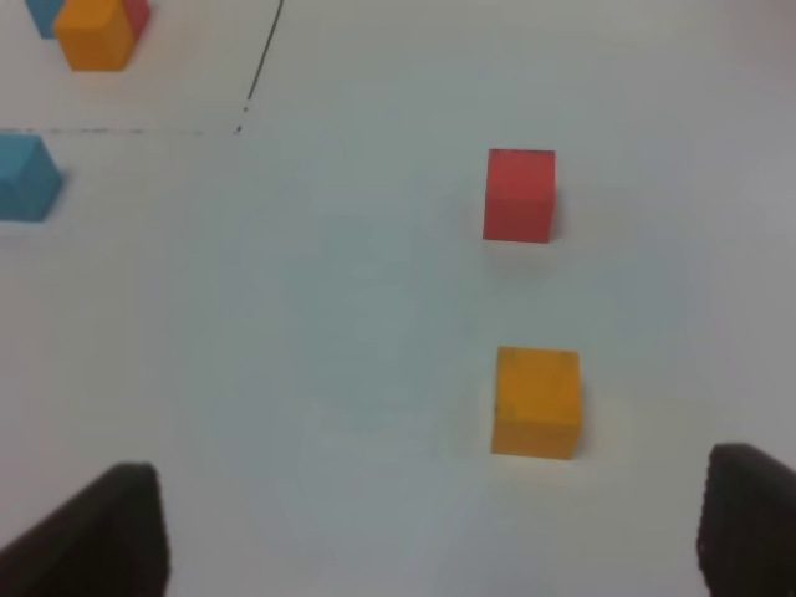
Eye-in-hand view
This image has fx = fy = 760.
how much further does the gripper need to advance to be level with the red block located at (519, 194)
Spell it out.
thirty-three centimetres
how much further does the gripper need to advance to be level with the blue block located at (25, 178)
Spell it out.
thirty-seven centimetres
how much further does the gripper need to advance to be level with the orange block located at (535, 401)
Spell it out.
twenty-one centimetres
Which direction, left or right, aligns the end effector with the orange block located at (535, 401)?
right
